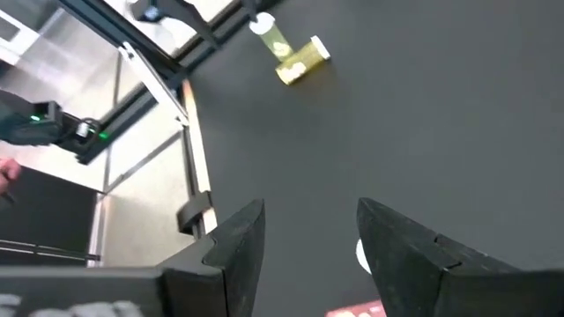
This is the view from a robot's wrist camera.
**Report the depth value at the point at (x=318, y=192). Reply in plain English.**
Seen from the camera, the point at (x=318, y=192) lies at a depth of 27.5cm.

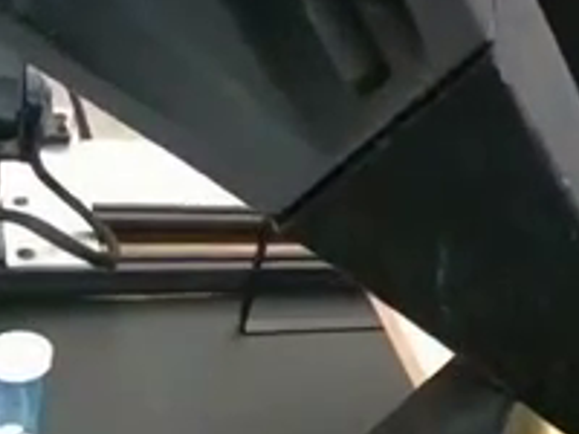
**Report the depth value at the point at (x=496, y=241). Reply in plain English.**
Seen from the camera, the point at (x=496, y=241) lies at a depth of 7.9cm.

